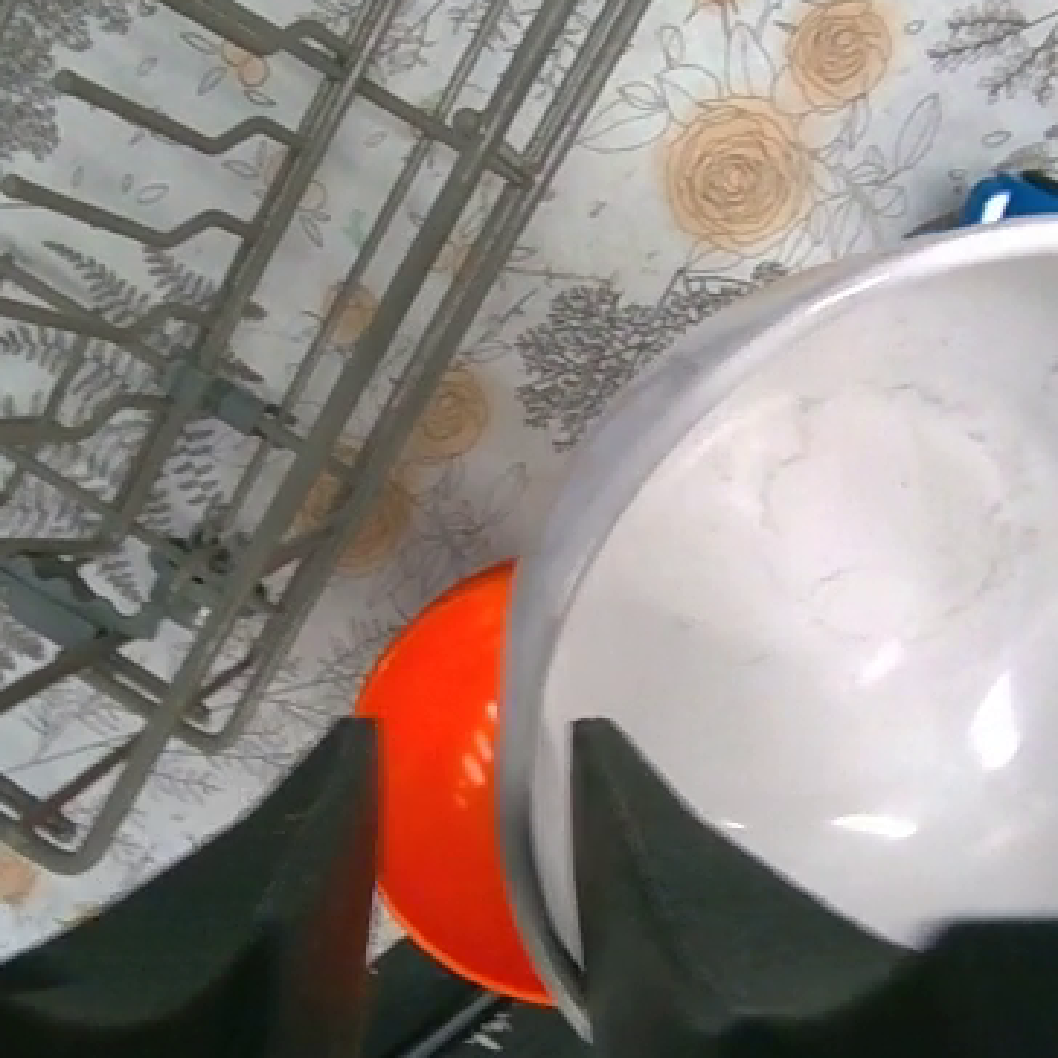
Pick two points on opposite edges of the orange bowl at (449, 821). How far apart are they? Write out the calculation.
Real size ≈ 9.6 cm
Opposite edges: (431, 604), (464, 977)
Apparent size = sqrt((464 - 431)^2 + (977 - 604)^2) = 374 px
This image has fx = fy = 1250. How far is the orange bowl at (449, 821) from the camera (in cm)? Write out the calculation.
Depth = focal length * real size / apparent size = 1250 * 9.6 / 374 = 32.1 cm
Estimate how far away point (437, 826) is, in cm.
32.1
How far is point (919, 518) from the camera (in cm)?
16.9
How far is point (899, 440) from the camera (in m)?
0.163
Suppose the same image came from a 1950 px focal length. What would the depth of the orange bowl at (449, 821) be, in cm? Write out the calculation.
Depth = focal length * real size / apparent size = 1950 * 9.6 / 374 = 50.1 cm
